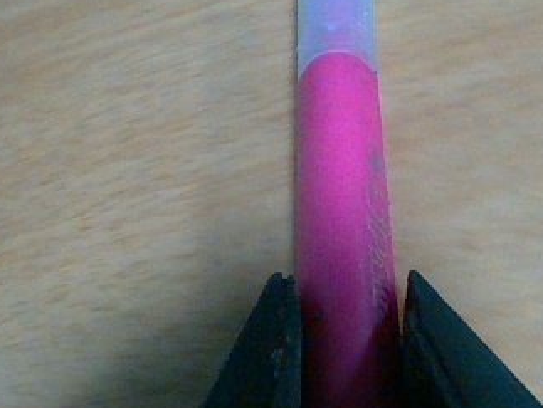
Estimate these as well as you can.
Question: I want to know how far the pink marker at pixel (340, 182) is from the camera. Answer in meters.
Answer: 0.107 m

Question: Find the distance between the pink marker at pixel (340, 182) and the point at (110, 121). Answer in meters.
Answer: 0.063 m

Question: distance from camera to the point at (320, 244), in meters?
Answer: 0.101 m

Question: Distance of the point at (153, 146) from the lens, in meters?
Answer: 0.141 m

Question: Quick check: how far is the point at (210, 61) from the point at (153, 146), in meters?
Answer: 0.025 m

Question: Tell me: the point at (123, 329) or the point at (110, 121), which is nearer the camera?
Answer: The point at (123, 329)

